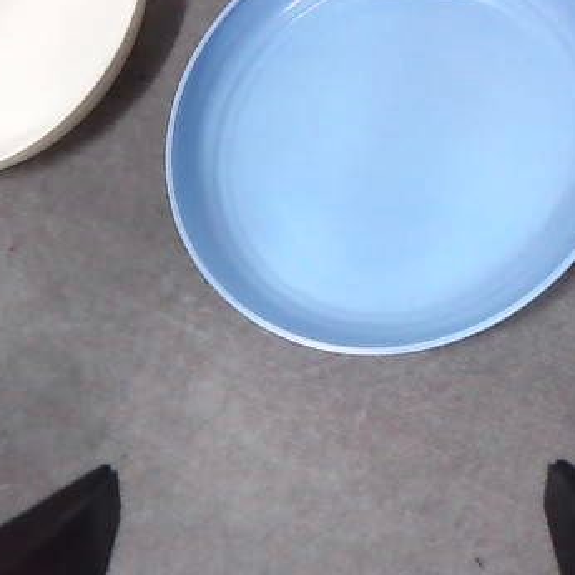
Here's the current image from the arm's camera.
To get the tool pointing straight at the blue plate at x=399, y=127, which way do I go and by how much?
Shift 0.03m right and 0.03m up.
Does the TCP fall short of the blue plate after 0.5m along its heading? (yes/no)
No.
